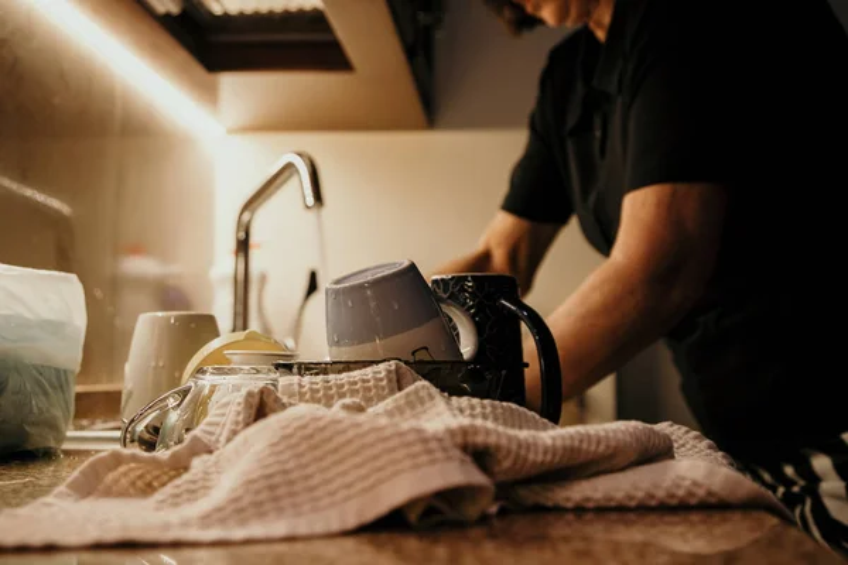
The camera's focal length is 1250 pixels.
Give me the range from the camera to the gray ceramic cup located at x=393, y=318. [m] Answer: 1.00 m.
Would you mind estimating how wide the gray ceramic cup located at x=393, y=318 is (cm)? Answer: 8 cm.
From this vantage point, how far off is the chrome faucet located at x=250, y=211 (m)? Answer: 1.50 m.
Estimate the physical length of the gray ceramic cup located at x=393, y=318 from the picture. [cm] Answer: 12 cm.
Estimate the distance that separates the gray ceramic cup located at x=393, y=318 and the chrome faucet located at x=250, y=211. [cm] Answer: 54 cm.
